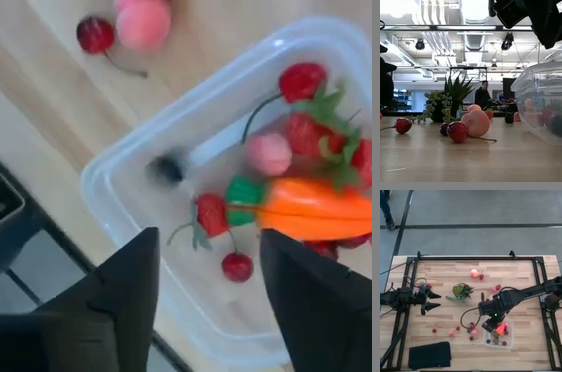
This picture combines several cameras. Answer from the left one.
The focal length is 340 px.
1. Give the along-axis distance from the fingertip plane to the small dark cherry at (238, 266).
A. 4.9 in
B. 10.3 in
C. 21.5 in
A. 4.9 in
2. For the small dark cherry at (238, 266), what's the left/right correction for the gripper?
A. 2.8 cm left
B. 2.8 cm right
B. 2.8 cm right
